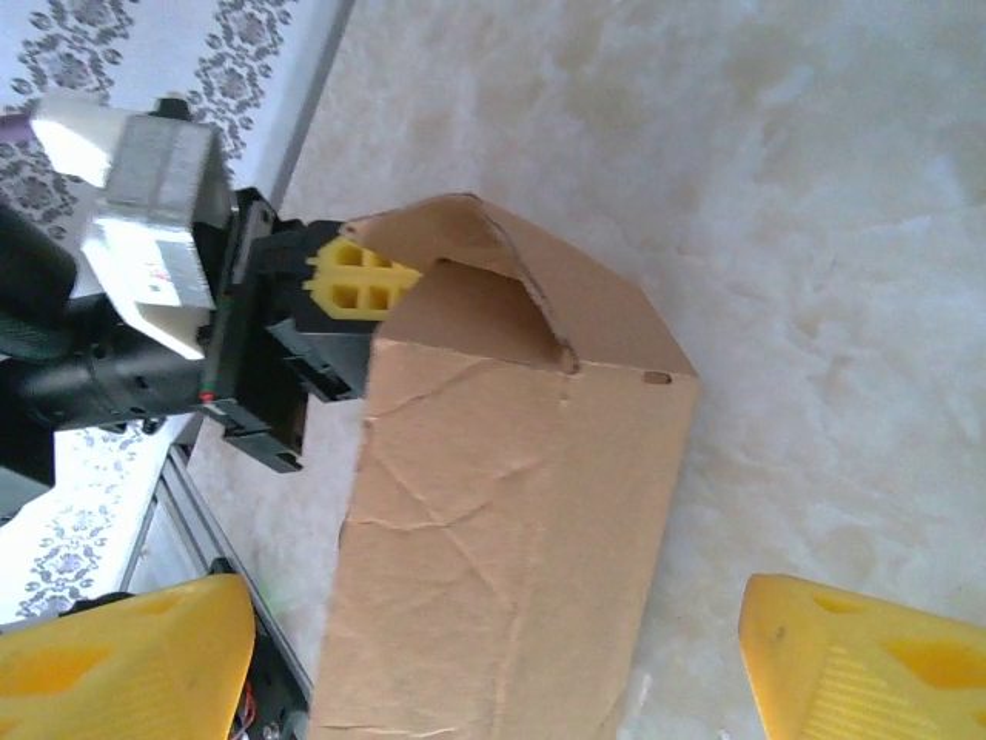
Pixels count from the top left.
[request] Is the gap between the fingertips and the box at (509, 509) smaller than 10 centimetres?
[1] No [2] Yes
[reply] 2
